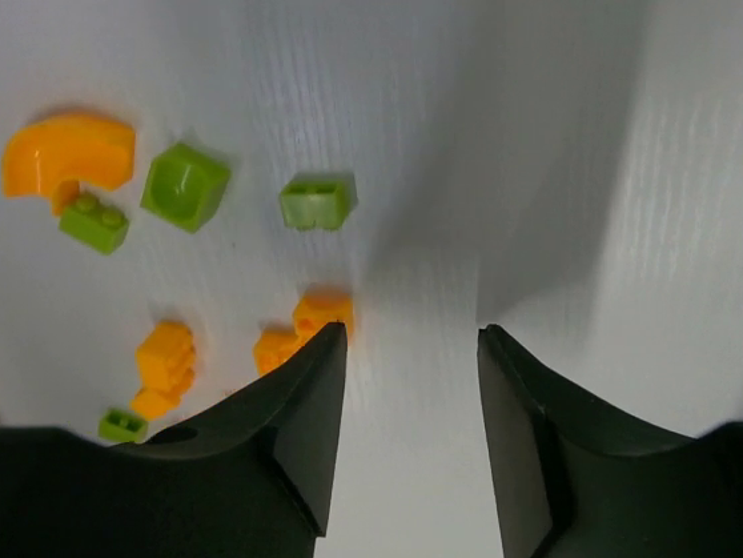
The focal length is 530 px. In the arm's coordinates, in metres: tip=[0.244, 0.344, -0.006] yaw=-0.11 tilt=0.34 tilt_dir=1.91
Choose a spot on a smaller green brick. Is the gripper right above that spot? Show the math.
Smaller green brick: at (96, 224)
Going straight down, the gripper lands at: (416, 311)
Gap right in the picture ~ -0.093 m
Gap up in the picture ~ 0.026 m
Picture right, in the arm's axes = (cos(yaw), sin(yaw)) = (cos(-0.11), sin(-0.11)) = (0.994, -0.110)
Picture up, in the arm's axes = (-sin(yaw), cos(yaw)) = (0.110, 0.994)
Move = gap right * picture right + gap up * picture up = -0.093 * (0.994, -0.110) + 0.026 * (0.110, 0.994) = (-0.090, 0.036) m
Target = tip + move = (0.244, 0.344) + (-0.090, 0.036) = (0.154, 0.380) m
Distance to move = sqrt((-0.090)**2 + 0.036**2) = 0.097 m
Lined up (within 0.02 m)? 0.097 >= 0.02, so no
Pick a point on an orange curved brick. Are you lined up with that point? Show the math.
Orange curved brick: at (60, 151)
Going straight down, the gripper lands at: (416, 311)
Gap right in the picture ~ -0.097 m
Gap up in the picture ~ 0.048 m
Picture right, in the arm's axes = (cos(yaw), sin(yaw)) = (cos(-0.11), sin(-0.11)) = (0.994, -0.110)
Picture up, in the arm's axes = (-sin(yaw), cos(yaw)) = (0.110, 0.994)
Move = gap right * picture right + gap up * picture up = -0.097 * (0.994, -0.110) + 0.048 * (0.110, 0.994) = (-0.091, 0.058) m
Target = tip + move = (0.244, 0.344) + (-0.091, 0.058) = (0.153, 0.402) m
Distance to move = sqrt((-0.091)**2 + 0.058**2) = 0.108 m
Lined up (within 0.02 m)? 0.108 >= 0.02, so no
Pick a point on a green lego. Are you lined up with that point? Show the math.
Green lego: at (185, 184)
Going straight down, the gripper lands at: (416, 311)
Gap right in the picture ~ -0.061 m
Gap up in the picture ~ 0.042 m
Picture right, in the arm's axes = (cos(yaw), sin(yaw)) = (cos(-0.11), sin(-0.11)) = (0.994, -0.110)
Picture up, in the arm's axes = (-sin(yaw), cos(yaw)) = (0.110, 0.994)
Move = gap right * picture right + gap up * picture up = -0.061 * (0.994, -0.110) + 0.042 * (0.110, 0.994) = (-0.056, 0.048) m
Target = tip + move = (0.244, 0.344) + (-0.056, 0.048) = (0.188, 0.392) m
Distance to move = sqrt((-0.056)**2 + 0.048**2) = 0.074 m
Lined up (within 0.02 m)? 0.074 >= 0.02, so no
